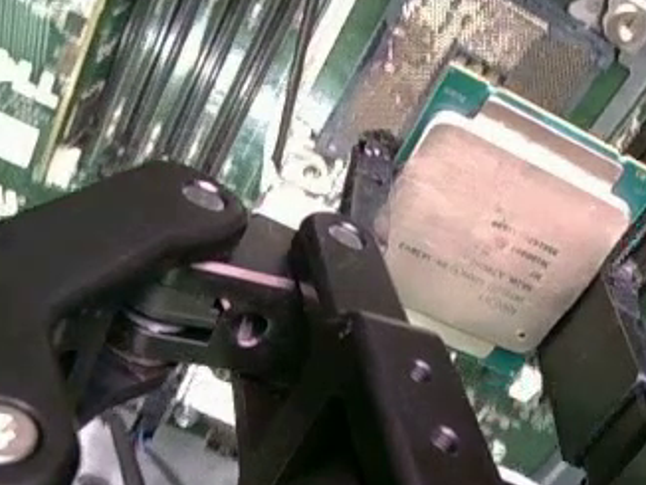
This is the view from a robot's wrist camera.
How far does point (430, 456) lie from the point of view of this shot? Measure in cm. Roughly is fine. Approx. 7 cm
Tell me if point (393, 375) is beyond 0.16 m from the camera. No
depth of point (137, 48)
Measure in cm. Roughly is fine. Approx. 19 cm
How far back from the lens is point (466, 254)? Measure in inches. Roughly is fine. Approx. 6 in
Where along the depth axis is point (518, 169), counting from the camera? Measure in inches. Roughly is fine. Approx. 5 in
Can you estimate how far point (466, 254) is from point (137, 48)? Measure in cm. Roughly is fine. Approx. 10 cm
